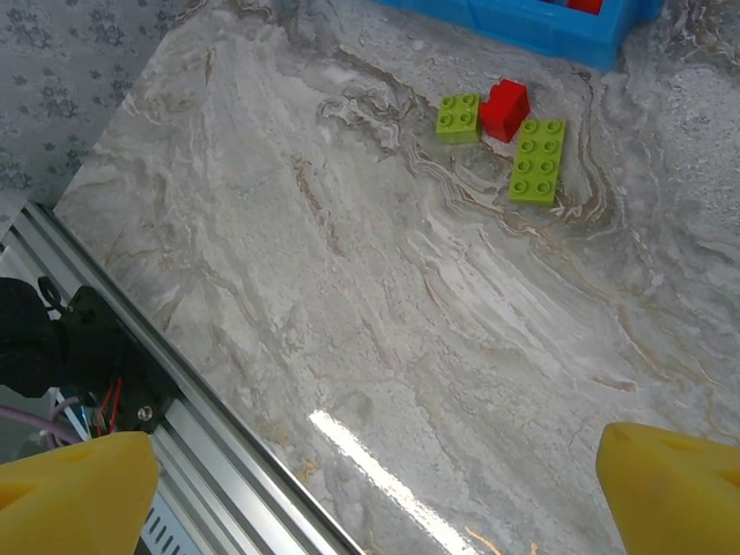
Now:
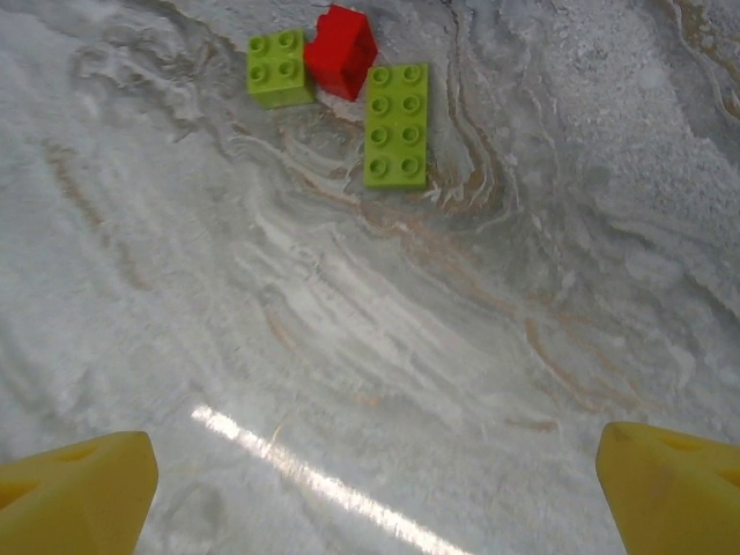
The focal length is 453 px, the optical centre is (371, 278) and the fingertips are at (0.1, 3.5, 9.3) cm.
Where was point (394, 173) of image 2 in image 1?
[531, 191]
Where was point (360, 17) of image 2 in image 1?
[521, 87]
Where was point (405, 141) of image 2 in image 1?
[542, 171]
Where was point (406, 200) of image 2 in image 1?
[537, 212]
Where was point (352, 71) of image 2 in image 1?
[510, 122]
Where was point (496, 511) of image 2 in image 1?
[577, 444]
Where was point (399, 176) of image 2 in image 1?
[534, 194]
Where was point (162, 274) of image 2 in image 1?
[355, 247]
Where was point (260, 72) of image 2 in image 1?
[447, 119]
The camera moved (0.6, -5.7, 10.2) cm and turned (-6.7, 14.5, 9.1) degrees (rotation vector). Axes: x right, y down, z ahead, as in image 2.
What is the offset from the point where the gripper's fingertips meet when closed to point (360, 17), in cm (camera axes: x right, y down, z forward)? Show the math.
Same point in image 1: (521, 87)
Lens distortion: small, but the shift is too small to rely on once the turn is undone
Depth ≈ 21.5 cm
Right of the camera = (x - centre x) × depth / focal length = (360 - 371) × 21.5 / 453 = -0.5 cm
Down from the camera = (y - centre y) × depth / focal length = (17 - 278) × 21.5 / 453 = -12.4 cm
From the fingertips = (right, down, depth) - fingertips = (-0.5, -12.4, 21.5) - (0.1, 3.5, 9.3) = (-0.6, -15.9, 12.2) cm
Between the fingers? no
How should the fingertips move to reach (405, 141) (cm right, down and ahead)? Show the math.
Same point in image 1: (542, 171)
Lens distortion: small
Corrected for the turn = (542, 171) rotated by (6.7, -14.5, -9.1) degrees = (402, 104)
Parallax in y = 104 - 141 = -37 px
Pixels from centre = 104 - 278 = -174 px
Depth = (focal length × move down - pixels from centre × move ahead) / parallax = (453 × (-5.7) - (-174) × 10.2) / (-37) = (-2582.1 - (-1774.8)) / (-37) = -807.3 / (-37) = 21.8 cm
Right of the camera = (x - centre x) × depth / focal length = (405 - 371) × 21.8 / 453 = 1.6 cm
Down from the camera = (y - centre y) × depth / focal length = (141 - 278) × 21.8 / 453 = -6.6 cm
From the fingertips = (right, down, depth) - fingertips = (1.6, -6.6, 21.8) - (0.1, 3.5, 9.3) = (1.5, -10.1, 12.5) cm
Between the fingers? no
